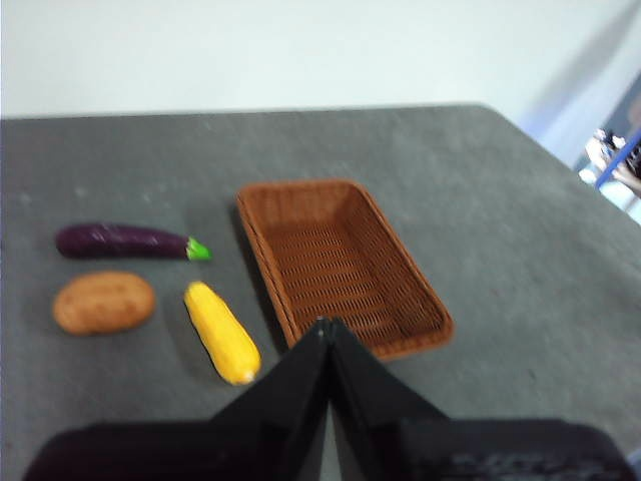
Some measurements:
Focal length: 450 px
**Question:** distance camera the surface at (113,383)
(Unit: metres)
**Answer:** Roughly 0.440 metres

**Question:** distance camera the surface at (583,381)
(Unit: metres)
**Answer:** Roughly 0.578 metres

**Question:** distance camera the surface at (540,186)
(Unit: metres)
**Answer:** Roughly 0.900 metres

